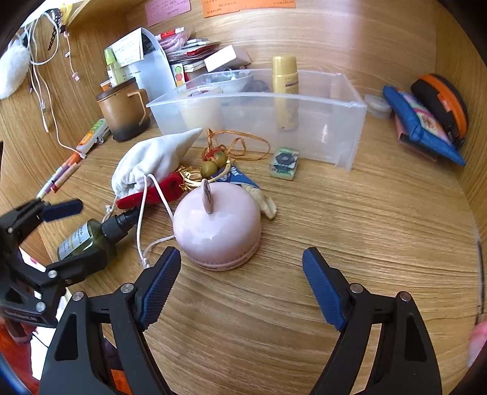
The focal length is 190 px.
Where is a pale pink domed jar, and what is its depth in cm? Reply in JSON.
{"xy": [217, 228], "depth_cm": 10.6}
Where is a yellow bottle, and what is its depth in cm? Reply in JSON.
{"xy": [285, 67], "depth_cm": 17.2}
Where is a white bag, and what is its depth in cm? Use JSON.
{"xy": [158, 156], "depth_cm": 15.2}
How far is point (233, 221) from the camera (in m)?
0.109
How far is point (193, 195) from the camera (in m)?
0.122
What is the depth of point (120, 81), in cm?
30.4
